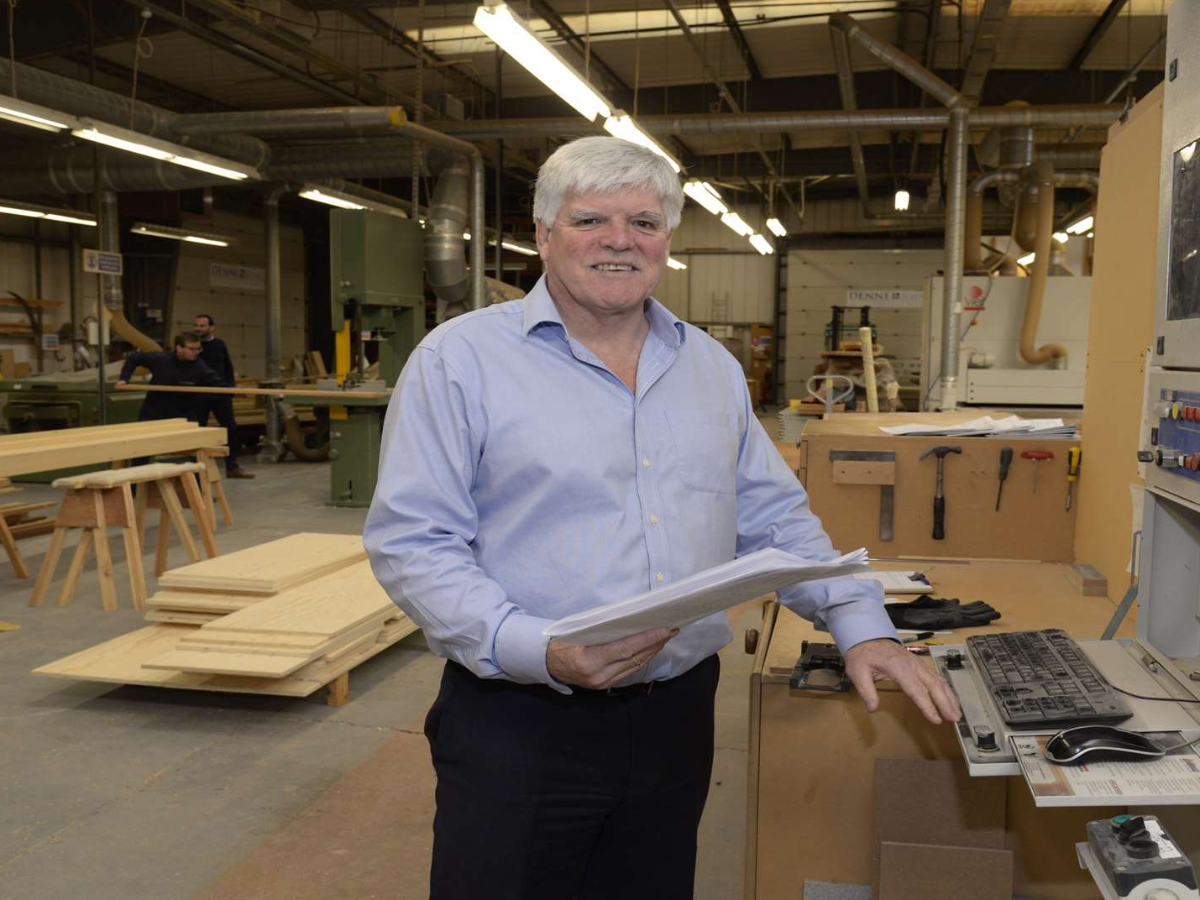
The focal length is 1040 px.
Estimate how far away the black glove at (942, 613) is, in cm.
218.4
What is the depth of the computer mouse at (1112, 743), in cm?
127.6
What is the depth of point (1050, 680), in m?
1.513
